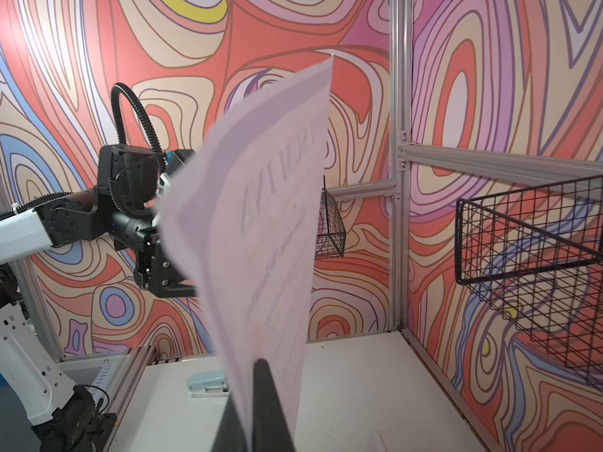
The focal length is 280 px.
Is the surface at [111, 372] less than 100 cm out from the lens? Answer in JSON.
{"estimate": true}

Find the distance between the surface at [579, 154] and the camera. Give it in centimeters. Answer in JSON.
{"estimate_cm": 39.9}

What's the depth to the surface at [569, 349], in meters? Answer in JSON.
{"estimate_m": 0.452}

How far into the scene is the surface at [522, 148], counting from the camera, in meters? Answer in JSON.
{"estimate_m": 0.465}

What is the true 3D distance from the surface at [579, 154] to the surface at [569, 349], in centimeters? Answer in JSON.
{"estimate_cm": 24.5}

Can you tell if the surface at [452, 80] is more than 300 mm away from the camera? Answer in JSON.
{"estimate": true}

